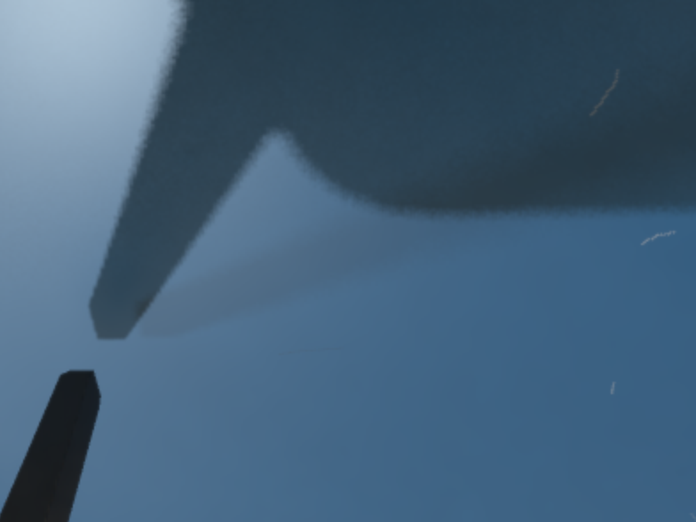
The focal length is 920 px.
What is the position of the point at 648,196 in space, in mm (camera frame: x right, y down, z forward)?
(40, -9, 121)

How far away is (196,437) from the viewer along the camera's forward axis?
0.509ft

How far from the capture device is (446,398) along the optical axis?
0.149m

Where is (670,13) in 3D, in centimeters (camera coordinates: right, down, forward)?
(3.6, -2.8, 10.3)

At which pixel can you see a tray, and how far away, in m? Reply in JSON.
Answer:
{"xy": [336, 210], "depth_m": 0.122}

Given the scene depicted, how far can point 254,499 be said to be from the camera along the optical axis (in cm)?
16.8

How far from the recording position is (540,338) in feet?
0.458

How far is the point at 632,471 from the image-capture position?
0.163 m

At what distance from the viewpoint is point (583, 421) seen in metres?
0.154

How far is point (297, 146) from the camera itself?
115 millimetres

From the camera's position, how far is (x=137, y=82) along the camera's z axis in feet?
0.355
